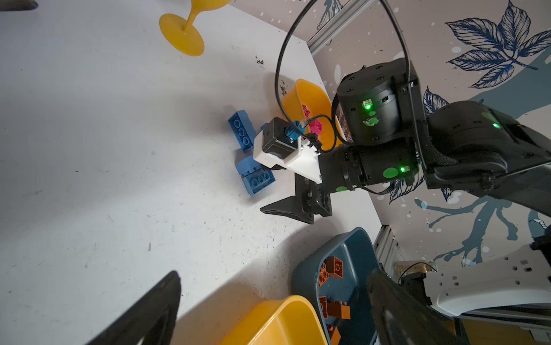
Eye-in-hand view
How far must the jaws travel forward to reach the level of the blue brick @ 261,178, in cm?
Projected onto the approach axis, the distance from the fingertips to the blue brick @ 261,178 comes to 24.3 centimeters.
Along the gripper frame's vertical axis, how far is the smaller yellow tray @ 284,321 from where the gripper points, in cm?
To bring the jaws onto the smaller yellow tray @ 284,321 vertically in the wrist view, the gripper should travel 23.6 centimeters down.
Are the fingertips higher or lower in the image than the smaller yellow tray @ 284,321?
The fingertips are higher in the image.
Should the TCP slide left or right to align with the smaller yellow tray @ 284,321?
The smaller yellow tray @ 284,321 is positioned to the gripper's right.
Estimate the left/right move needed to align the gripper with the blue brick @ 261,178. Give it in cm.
To line the gripper up with the blue brick @ 261,178, it needs to move 2.0 centimeters left.
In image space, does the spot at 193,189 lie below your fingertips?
No.
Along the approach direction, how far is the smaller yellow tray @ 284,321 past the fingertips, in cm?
In the pointing direction, the distance still to close between the jaws and the smaller yellow tray @ 284,321 is 10.3 centimeters.
